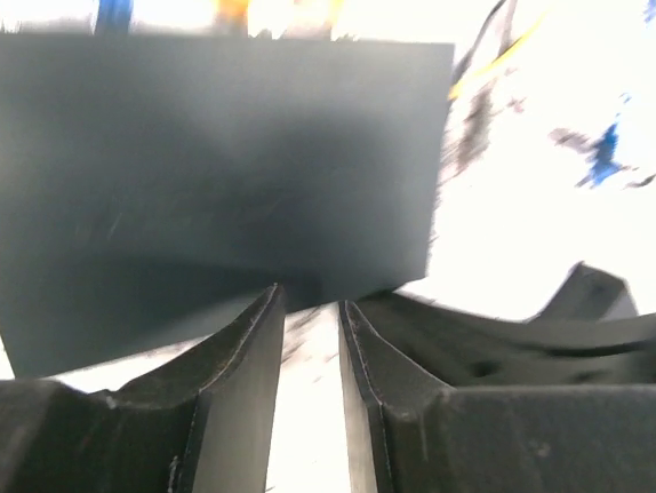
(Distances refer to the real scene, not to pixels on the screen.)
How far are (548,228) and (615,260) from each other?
106 mm

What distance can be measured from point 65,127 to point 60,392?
0.10 meters

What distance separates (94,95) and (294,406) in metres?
0.17

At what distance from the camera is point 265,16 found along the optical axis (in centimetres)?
15.6

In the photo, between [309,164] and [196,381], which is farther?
[309,164]

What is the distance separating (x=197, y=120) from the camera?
0.12 meters

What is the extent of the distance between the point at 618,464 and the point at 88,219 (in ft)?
0.43

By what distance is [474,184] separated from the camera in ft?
0.78

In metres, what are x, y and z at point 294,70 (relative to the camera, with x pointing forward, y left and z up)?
(0.134, 0.010, 0.053)

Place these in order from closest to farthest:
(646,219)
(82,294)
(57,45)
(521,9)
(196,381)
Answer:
1. (196,381)
2. (57,45)
3. (82,294)
4. (521,9)
5. (646,219)

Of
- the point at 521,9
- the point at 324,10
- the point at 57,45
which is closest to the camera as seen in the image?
the point at 57,45

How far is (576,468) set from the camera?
0.03 meters

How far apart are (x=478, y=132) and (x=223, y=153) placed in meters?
0.15

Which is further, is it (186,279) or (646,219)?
(646,219)

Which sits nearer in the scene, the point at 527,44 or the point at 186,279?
the point at 186,279

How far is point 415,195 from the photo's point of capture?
6.94 inches

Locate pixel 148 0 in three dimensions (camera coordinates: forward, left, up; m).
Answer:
(0.137, 0.055, 0.076)

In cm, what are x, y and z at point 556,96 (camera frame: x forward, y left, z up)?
(24.7, -12.6, 8.2)

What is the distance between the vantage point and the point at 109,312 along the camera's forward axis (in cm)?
13.7

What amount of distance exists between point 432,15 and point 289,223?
11.3cm

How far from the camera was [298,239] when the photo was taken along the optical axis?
0.509ft

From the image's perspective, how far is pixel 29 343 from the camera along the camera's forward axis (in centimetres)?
12.8

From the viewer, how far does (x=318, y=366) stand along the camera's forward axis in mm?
226
